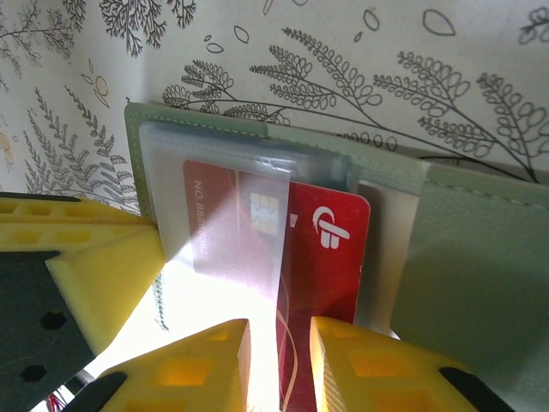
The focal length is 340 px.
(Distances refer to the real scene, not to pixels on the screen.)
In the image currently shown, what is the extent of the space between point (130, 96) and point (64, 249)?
5.9 centimetres

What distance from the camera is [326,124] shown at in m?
0.08

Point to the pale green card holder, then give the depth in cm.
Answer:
[480, 283], 6.8 cm

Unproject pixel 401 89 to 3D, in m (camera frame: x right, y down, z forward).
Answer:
(0.026, -0.025, 0.071)

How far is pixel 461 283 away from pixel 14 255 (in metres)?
0.11

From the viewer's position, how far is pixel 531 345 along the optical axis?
6.6cm

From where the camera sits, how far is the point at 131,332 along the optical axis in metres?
0.20

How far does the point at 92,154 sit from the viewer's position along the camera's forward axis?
0.496 ft

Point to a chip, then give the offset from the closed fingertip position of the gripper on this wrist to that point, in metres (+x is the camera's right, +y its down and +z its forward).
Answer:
[264,214], offset (-0.004, -0.033, -0.006)

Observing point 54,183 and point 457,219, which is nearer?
point 457,219

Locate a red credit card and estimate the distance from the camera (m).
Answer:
[328, 245], 0.081 m

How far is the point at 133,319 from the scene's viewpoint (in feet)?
0.62

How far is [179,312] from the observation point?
0.469 ft

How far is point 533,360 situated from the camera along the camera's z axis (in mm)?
67

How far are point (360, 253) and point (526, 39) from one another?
0.167ft

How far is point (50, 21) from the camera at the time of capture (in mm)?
133

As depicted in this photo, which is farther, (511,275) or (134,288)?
(134,288)

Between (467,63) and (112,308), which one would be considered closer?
(467,63)

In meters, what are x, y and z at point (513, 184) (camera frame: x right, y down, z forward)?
(0.043, -0.004, 0.061)

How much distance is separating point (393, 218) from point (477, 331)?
30 millimetres
